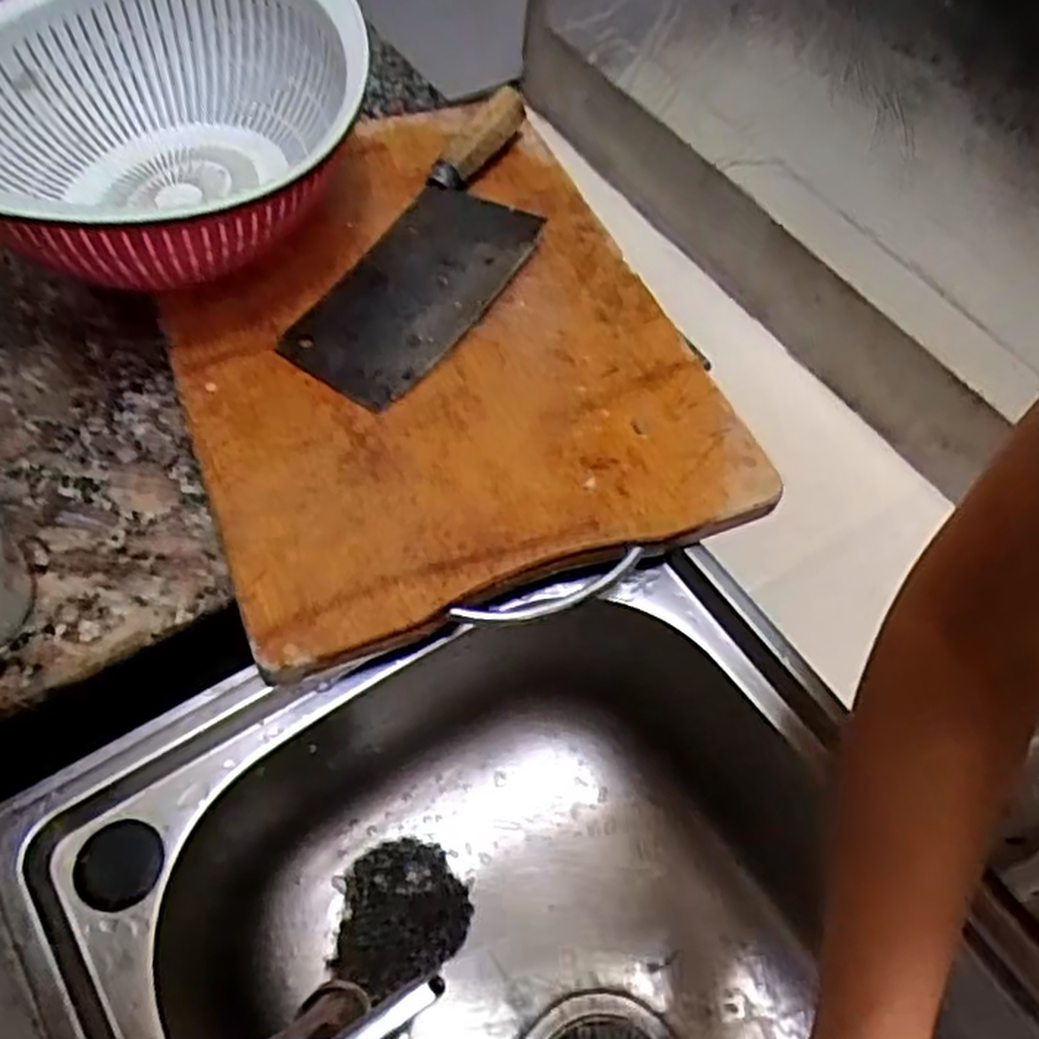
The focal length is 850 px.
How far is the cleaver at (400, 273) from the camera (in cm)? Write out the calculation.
Opposite edges: (523, 103), (294, 366)
True span ≈ 22.3 cm
Span in pixels = √((523 - 294)² + (366 - 103)²) = 349 px
Distance = focal length × true span / span in pixels = 850 × 22.3 / 349 = 54.3 cm
